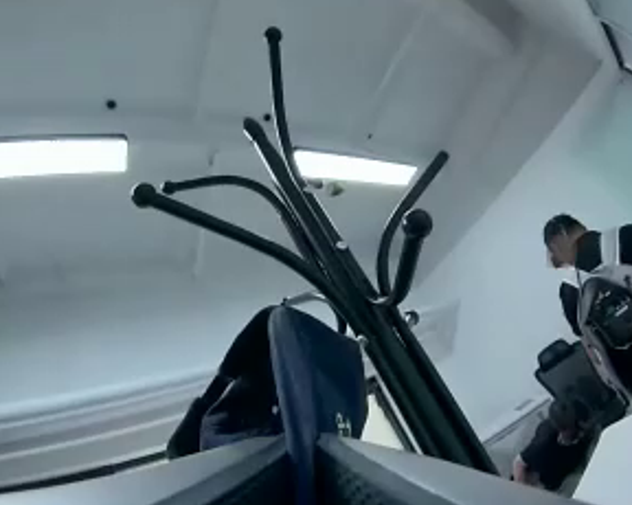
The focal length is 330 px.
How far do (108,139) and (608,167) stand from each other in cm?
359.4

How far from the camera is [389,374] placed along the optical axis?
0.908 feet

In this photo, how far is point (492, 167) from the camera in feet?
10.32

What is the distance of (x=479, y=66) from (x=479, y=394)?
134.64 inches

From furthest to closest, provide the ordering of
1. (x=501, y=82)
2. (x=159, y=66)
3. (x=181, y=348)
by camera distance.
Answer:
1. (x=501, y=82)
2. (x=181, y=348)
3. (x=159, y=66)

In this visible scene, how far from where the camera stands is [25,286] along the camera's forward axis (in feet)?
6.89

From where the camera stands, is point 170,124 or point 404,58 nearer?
point 170,124

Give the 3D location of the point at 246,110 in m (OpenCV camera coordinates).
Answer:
(-0.503, -1.043, 2.316)

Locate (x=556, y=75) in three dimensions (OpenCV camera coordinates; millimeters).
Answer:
(2228, -1677, 2517)

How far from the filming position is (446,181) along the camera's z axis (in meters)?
3.59

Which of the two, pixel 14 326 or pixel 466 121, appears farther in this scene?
pixel 466 121

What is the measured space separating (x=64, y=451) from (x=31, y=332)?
2.871ft

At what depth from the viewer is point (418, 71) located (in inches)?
103.69

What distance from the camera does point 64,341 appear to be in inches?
77.78

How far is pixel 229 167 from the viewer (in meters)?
2.42

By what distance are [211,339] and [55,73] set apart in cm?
210.7

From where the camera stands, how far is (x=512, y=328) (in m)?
3.03

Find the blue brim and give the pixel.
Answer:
(292, 385)
